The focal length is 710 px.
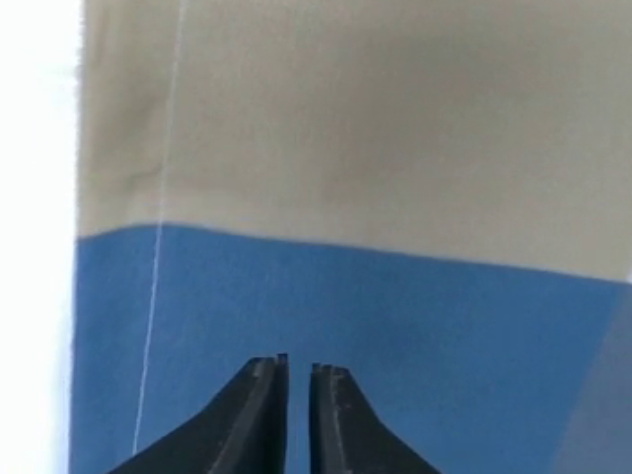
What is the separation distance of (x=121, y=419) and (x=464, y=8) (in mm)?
147

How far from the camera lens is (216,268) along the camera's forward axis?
0.189m

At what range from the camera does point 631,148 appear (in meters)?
0.186

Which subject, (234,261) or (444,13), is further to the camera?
(234,261)

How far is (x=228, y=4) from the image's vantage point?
0.527 ft

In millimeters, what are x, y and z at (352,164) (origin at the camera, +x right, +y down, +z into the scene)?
(9, -18, 180)

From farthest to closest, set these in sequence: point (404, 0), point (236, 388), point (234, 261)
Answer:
point (234, 261)
point (404, 0)
point (236, 388)

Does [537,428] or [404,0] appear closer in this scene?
[404,0]

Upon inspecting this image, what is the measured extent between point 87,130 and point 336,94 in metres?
0.060

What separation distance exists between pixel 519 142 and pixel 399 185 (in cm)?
3.3

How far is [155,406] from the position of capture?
0.207m

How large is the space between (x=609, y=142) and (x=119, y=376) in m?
0.149

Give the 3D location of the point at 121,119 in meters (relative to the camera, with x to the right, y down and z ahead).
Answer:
(-0.046, -0.027, 0.168)

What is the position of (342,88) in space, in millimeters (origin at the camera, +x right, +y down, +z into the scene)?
(6, -35, 172)

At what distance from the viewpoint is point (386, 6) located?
6.47 inches

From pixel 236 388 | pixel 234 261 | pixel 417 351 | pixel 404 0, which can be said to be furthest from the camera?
pixel 417 351

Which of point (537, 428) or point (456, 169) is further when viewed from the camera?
point (537, 428)

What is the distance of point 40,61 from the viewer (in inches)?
6.46

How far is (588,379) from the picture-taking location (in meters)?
0.221

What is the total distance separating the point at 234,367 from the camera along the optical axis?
20.4 cm

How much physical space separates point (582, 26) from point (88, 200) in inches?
4.98

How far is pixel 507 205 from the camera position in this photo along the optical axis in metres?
0.190

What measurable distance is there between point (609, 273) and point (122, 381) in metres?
0.145
